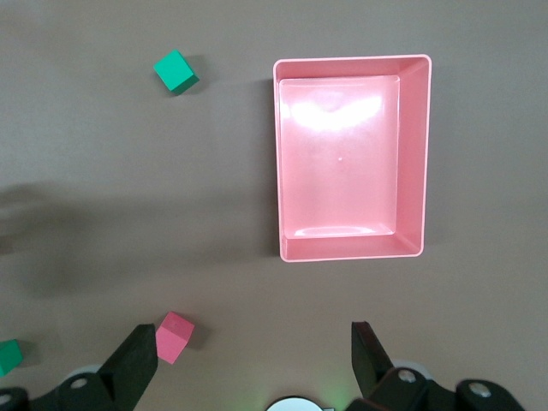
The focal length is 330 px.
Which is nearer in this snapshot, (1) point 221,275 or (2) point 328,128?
(2) point 328,128

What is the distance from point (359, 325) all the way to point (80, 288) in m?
0.687

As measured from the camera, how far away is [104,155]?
615mm

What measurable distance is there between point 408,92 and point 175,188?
0.454 meters

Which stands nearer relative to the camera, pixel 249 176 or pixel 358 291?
pixel 249 176

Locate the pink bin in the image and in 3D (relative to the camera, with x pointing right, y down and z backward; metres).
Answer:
[413,163], at (0.236, -0.075, -0.565)

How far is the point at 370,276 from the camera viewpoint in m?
0.668

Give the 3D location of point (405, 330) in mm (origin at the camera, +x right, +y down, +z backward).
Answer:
(272, 259, -693)

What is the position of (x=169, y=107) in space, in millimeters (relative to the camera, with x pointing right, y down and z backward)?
(-194, -180, -599)

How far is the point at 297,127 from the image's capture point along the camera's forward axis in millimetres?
608

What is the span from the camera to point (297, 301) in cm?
67.8

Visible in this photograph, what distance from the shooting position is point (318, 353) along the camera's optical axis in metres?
0.702

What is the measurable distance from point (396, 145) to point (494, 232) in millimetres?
269

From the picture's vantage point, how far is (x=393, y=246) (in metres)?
0.599

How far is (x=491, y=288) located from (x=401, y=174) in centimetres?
31.6

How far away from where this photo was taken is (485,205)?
25.21 inches

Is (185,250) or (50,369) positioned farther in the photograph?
(50,369)

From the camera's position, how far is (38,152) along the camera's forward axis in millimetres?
612
